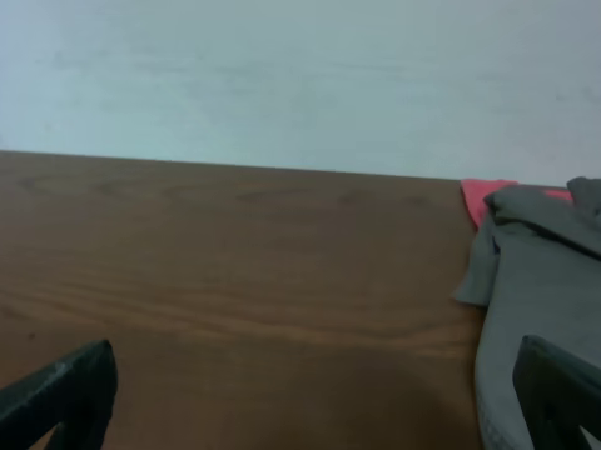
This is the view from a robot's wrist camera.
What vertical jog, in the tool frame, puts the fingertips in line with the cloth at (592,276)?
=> down by 10.7 cm
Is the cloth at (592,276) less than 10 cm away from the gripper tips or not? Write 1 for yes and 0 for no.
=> 0
